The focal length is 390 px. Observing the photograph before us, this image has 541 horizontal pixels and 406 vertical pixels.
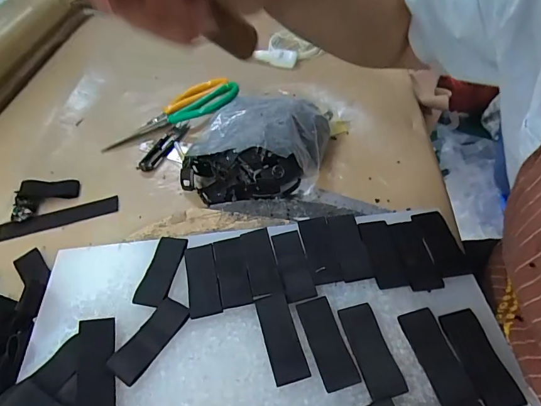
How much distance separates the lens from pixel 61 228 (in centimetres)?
43.5

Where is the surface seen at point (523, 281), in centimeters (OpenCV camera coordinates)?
(16.1, 5.0, 24.9)

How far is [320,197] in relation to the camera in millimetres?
429

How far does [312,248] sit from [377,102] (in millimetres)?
287

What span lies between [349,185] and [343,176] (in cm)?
1.5

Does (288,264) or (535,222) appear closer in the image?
(535,222)

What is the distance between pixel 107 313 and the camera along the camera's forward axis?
318 millimetres

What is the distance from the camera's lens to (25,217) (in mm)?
450

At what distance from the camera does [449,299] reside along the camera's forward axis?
0.30 metres

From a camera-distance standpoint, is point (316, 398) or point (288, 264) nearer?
point (316, 398)

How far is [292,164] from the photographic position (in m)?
0.44

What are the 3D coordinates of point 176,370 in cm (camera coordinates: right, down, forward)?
(-6.8, 12.1, 28.3)

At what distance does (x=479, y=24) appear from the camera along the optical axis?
280 mm

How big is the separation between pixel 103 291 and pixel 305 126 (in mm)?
276

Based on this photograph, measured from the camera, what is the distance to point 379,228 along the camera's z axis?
0.35m

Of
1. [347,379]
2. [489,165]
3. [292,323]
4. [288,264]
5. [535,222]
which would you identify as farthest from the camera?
[489,165]

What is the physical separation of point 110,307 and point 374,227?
0.23 meters

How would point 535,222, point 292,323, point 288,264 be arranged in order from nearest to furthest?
point 535,222 < point 292,323 < point 288,264

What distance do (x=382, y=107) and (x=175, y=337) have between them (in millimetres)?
390

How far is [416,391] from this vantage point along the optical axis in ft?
0.86

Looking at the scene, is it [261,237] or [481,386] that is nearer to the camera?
[481,386]

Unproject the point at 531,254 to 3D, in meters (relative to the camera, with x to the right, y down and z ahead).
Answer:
(0.163, 0.032, 0.244)

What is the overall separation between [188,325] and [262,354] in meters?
0.06
